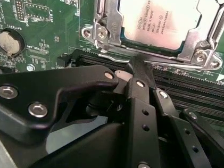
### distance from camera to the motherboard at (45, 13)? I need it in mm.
About 158 mm

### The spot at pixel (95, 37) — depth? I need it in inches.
About 6.0 in

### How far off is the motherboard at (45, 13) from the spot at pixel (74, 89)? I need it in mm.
About 92 mm

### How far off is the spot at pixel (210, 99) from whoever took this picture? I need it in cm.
About 15.9 cm

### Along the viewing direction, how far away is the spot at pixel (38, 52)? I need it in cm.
About 18.3 cm

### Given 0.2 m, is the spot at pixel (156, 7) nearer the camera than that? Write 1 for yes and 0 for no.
1

